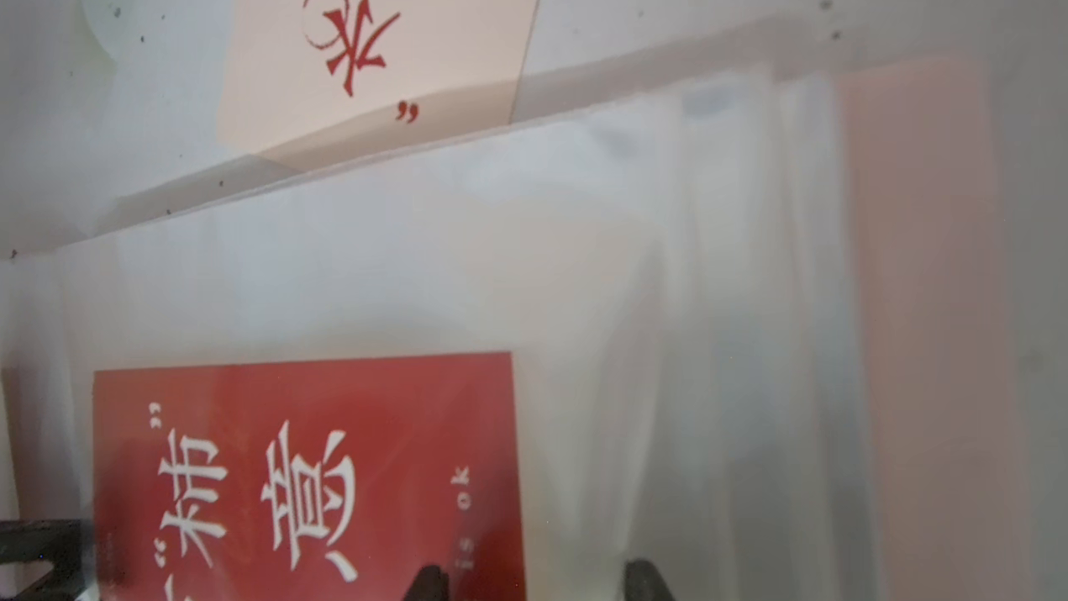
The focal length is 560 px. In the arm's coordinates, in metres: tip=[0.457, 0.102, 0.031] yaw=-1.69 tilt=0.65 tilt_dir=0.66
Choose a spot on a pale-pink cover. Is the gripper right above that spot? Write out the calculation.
Pale-pink cover: pixel (927, 350)
Spot straight below the gripper: (562, 558)
Gap right in the picture: about 0.056 m
Gap up in the picture: about 0.039 m
Picture right, in the arm's axes = (cos(yaw), sin(yaw)) = (cos(-1.69), sin(-1.69)) = (-0.119, -0.993)
Picture up, in the arm's axes = (-sin(yaw), cos(yaw)) = (0.993, -0.119)
Move = gap right * picture right + gap up * picture up = 0.056 * (-0.119, -0.993) + 0.039 * (0.993, -0.119) = (0.032, -0.060) m
Goal = tip + move = (0.457, 0.102) + (0.032, -0.060) = (0.489, 0.042) m
Length of the move = sqrt(0.032^2 + (-0.060)^2) = 0.068 m
Lined up (within 0.02 m)? 0.068 >= 0.02, so no
